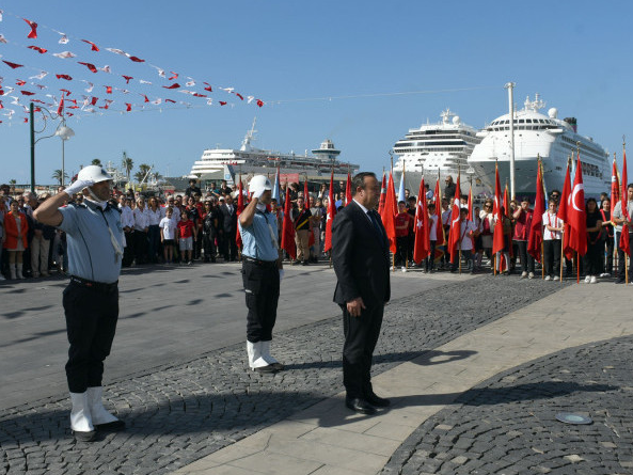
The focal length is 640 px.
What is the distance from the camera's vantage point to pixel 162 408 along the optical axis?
5104 mm

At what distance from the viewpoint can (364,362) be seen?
506cm

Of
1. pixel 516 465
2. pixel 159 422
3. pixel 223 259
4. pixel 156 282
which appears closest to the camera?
pixel 516 465

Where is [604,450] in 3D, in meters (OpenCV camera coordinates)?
(1.88, 1.39, 4.13)

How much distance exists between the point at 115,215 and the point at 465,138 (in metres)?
76.6

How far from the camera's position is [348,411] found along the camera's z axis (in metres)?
5.06

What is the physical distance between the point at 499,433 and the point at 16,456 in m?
3.24

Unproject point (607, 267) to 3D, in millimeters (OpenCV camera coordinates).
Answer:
(6827, 701, 14851)

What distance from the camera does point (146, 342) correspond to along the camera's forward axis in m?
7.63

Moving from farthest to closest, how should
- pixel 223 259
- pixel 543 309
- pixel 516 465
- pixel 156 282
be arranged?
pixel 223 259 → pixel 156 282 → pixel 543 309 → pixel 516 465

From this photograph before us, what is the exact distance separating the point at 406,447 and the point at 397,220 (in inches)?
474

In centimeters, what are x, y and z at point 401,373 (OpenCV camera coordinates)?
(83, 132, 621)

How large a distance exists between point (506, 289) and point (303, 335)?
228 inches

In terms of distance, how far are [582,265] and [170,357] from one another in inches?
417

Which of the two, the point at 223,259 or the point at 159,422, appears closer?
the point at 159,422

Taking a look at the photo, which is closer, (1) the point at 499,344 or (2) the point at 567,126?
(1) the point at 499,344

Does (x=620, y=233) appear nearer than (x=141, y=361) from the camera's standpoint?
No

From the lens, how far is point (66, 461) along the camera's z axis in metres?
4.08

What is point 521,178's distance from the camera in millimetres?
60639

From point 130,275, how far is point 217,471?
11236 millimetres

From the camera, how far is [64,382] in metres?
5.88

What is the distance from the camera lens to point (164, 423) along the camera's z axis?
15.6 feet

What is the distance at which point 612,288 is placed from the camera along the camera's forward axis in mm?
12399
